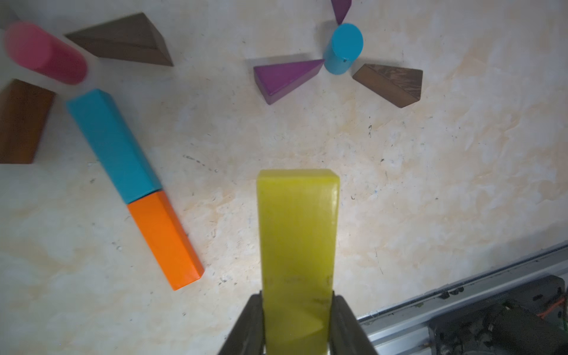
Who's closer to the camera, the rail near column 461, row 294 or the brown wedge near column 391, row 84?
Answer: brown wedge
What is the distance between the camera and the teal bar near column 111, row 144, in millimetres?
Answer: 170
Between pixel column 166, row 122 and the purple wedge near column 285, row 76, what's the distance, in millimetres?
Answer: 119
Is the blue cylinder near column 342, row 49 nearer to the camera than the yellow bar near column 298, row 233, or the other way round?
Answer: yellow bar
Measure how far the blue cylinder near column 342, row 49 and the orange bar near column 166, row 240 are from each other. In millimetres, please.
Answer: 228
I'd like to know the distance between the brown wedge near column 391, row 84 and the teal bar near column 111, row 144. In millimetres, please.
Answer: 258
